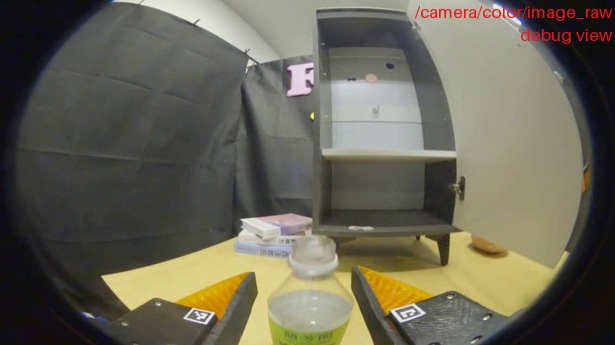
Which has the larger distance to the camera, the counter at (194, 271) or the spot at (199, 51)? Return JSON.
{"value": "spot at (199, 51)"}
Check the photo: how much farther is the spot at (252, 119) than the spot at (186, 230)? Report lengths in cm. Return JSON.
{"value_cm": 35.0}
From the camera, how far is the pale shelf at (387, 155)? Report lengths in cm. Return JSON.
{"value_cm": 43.9}
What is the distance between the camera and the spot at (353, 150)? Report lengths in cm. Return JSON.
{"value_cm": 45.3}
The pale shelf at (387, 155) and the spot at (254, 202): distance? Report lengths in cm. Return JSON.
{"value_cm": 90.7}
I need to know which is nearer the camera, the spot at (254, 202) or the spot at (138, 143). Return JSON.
{"value": "spot at (138, 143)"}
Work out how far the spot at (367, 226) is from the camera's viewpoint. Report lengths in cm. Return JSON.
{"value_cm": 48.7}
